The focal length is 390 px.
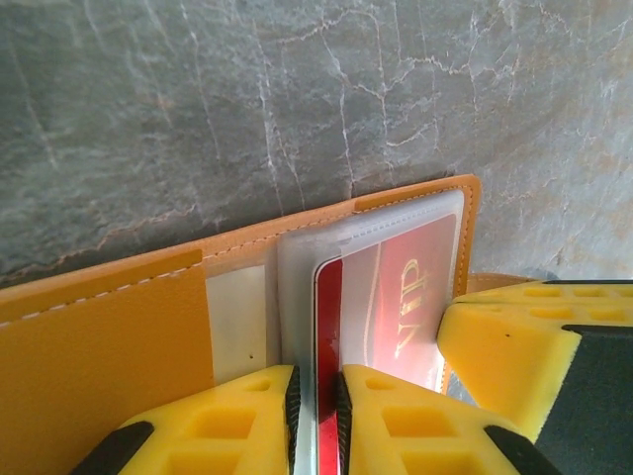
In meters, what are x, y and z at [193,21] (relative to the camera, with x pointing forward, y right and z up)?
(0.062, -0.019, 0.035)

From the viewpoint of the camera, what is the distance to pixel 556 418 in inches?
3.62

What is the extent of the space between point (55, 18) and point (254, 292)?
0.055m

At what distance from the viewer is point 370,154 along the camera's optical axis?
99 millimetres

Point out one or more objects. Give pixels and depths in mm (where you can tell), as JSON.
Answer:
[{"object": "clear sleeve", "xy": [297, 297]}, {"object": "holder", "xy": [99, 336], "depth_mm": 60}, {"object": "red card", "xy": [396, 288], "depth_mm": 103}]

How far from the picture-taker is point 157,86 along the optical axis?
61 millimetres

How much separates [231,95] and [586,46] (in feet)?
0.616

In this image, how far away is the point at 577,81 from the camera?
0.596ft

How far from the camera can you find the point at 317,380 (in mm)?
88

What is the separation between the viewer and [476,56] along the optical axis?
119 mm

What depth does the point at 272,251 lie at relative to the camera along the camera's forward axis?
8.2cm

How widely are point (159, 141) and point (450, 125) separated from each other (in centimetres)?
9.0

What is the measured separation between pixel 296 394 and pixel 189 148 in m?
0.055

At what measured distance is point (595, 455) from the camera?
0.090 metres

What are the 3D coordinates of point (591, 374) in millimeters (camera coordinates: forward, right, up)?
(88, 64, -31)

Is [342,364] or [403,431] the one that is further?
[342,364]

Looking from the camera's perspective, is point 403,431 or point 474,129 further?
point 474,129

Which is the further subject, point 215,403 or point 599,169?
point 599,169
